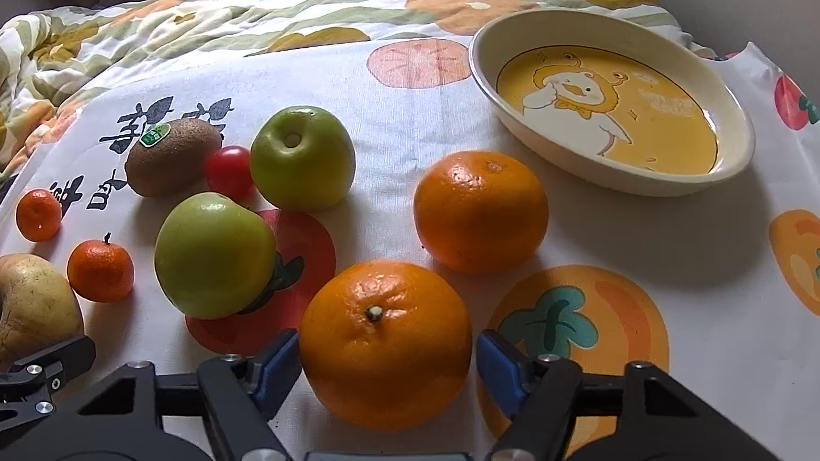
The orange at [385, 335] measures 2.0 in across.
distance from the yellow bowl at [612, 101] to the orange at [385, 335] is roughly 9.3 in
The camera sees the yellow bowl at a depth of 9.8 in.
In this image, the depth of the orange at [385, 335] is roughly 4.4 in.
